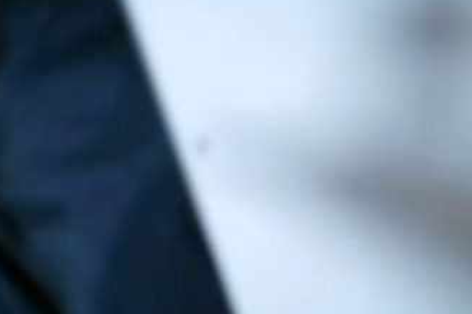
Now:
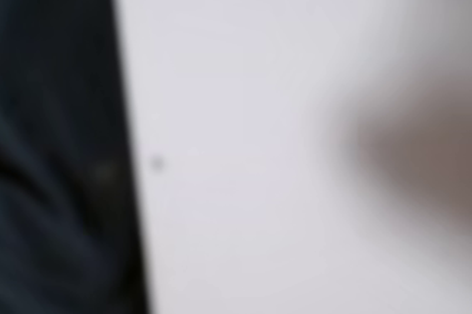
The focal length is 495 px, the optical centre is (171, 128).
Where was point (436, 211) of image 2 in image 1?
out of view
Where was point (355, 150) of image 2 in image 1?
[431, 278]
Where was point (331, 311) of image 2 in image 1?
out of view
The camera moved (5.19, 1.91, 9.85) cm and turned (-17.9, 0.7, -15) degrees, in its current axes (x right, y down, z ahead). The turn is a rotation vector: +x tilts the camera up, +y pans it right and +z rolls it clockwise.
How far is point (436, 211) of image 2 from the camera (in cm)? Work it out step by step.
In image 1: out of view, so can't triangulate
Estimated depth ≈ 16.7 cm
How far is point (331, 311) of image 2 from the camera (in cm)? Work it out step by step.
In image 1: out of view, so can't triangulate
Estimated depth ≈ 22.0 cm
